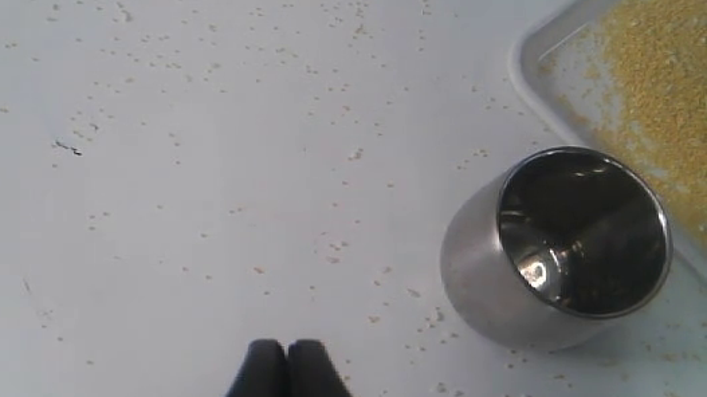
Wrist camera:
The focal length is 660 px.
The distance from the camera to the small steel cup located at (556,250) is 0.312 m.
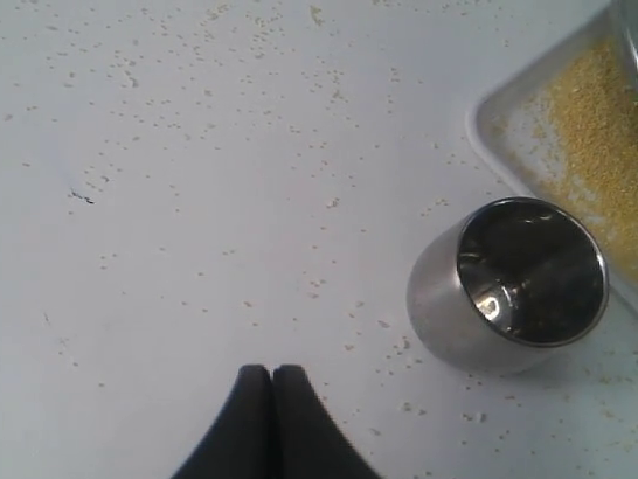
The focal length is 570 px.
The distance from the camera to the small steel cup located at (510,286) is 0.311 m.
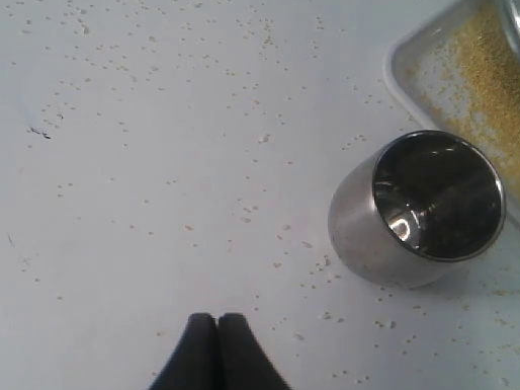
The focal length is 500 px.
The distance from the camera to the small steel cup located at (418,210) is 0.307 m.
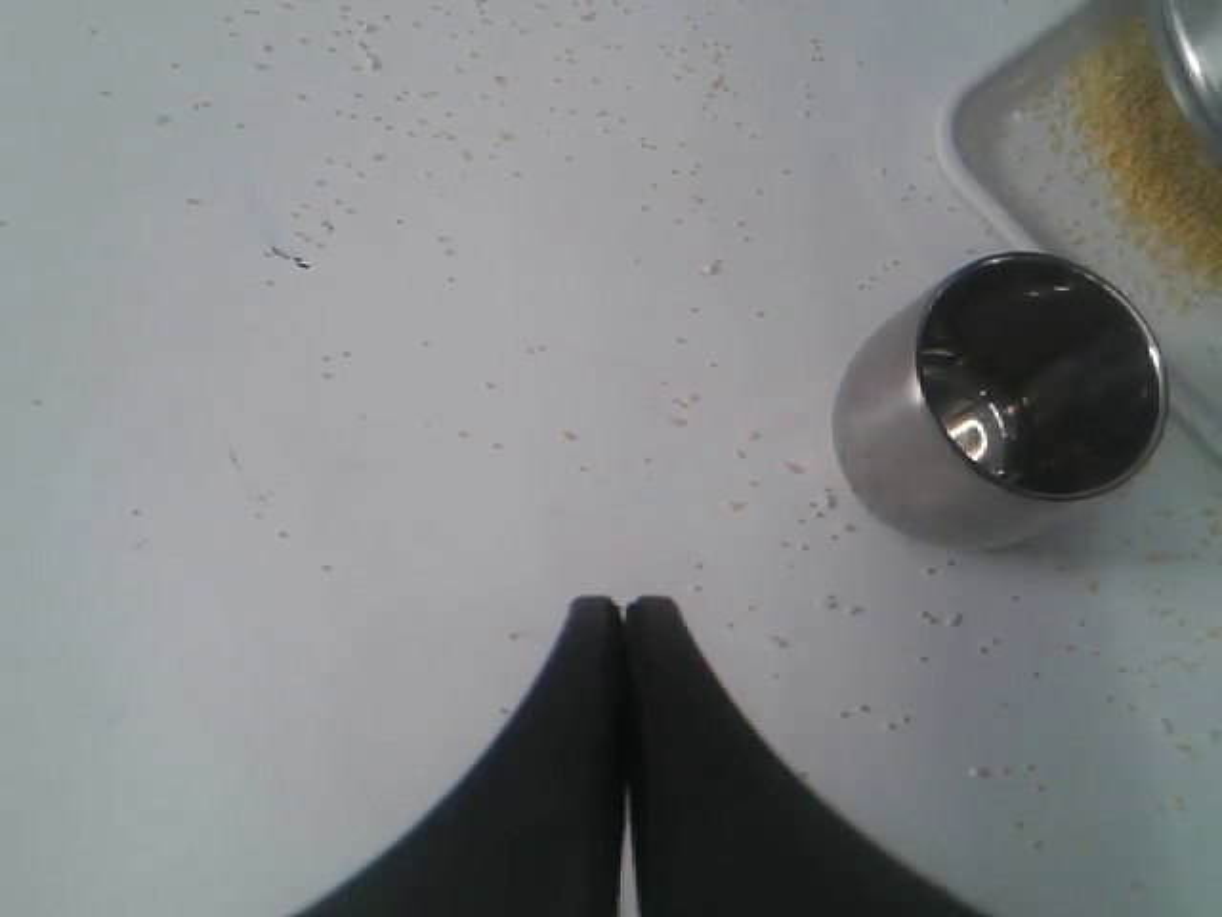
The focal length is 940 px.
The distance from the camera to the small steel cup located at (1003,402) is 0.307 m.
